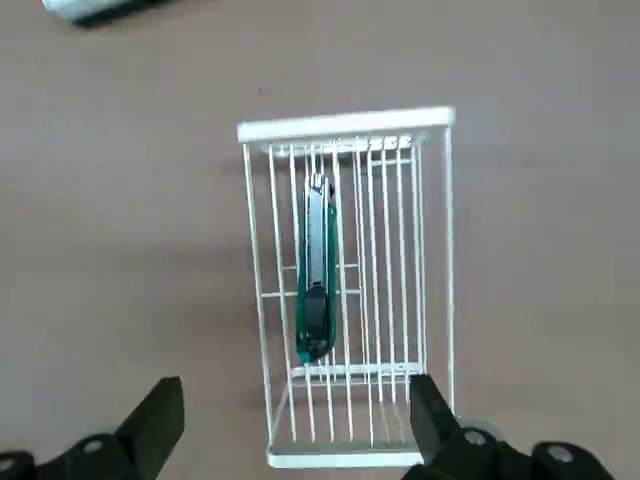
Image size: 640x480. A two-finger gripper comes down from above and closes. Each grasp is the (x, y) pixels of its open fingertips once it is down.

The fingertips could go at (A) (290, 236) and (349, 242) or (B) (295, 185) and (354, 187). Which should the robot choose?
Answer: A

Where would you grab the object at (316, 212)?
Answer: [[289, 267], [346, 268]]

